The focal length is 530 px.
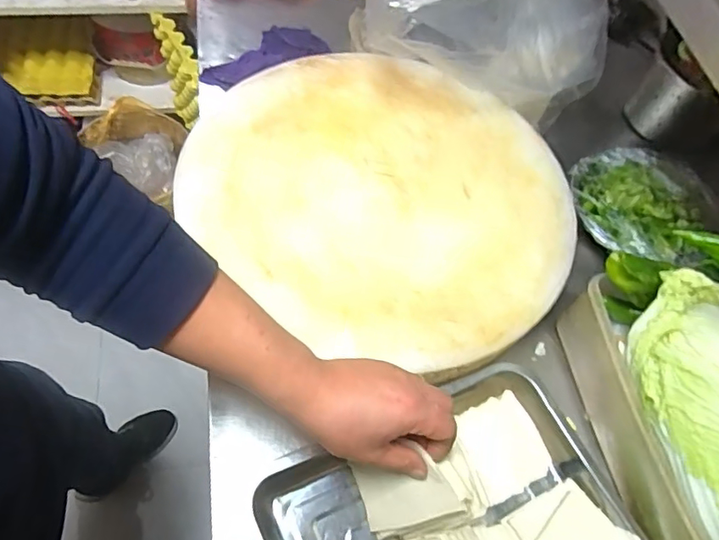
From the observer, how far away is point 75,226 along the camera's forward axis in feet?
1.078

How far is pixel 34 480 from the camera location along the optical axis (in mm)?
363

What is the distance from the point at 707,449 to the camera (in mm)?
466

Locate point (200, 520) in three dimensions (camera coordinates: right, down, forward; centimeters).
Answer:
(-38.3, 60.2, 120.4)

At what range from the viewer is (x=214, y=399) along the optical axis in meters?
0.550

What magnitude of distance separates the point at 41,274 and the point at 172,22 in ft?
3.316

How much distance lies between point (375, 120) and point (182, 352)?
43.6 cm

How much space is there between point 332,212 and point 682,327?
36.0cm

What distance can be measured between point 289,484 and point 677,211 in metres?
0.597

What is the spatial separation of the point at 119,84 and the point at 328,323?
1.210 m

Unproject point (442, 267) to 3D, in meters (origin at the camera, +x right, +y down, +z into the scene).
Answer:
(0.087, -0.001, 0.597)

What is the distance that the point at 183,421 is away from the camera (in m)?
1.292

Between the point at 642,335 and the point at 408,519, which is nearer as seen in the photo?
the point at 408,519

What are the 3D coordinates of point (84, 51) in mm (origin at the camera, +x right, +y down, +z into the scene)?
(-708, -557, 1352)

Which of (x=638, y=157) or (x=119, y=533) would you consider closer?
(x=638, y=157)

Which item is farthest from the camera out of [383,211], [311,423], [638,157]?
[638,157]

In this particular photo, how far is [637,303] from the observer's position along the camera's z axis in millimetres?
588

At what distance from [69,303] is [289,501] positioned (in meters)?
0.300

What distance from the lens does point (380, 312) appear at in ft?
1.834

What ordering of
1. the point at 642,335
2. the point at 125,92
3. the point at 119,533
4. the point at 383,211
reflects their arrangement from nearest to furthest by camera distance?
the point at 642,335, the point at 383,211, the point at 119,533, the point at 125,92

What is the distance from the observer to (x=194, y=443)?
1.284 meters

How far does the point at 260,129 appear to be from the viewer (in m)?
0.671

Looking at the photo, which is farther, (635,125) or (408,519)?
(635,125)
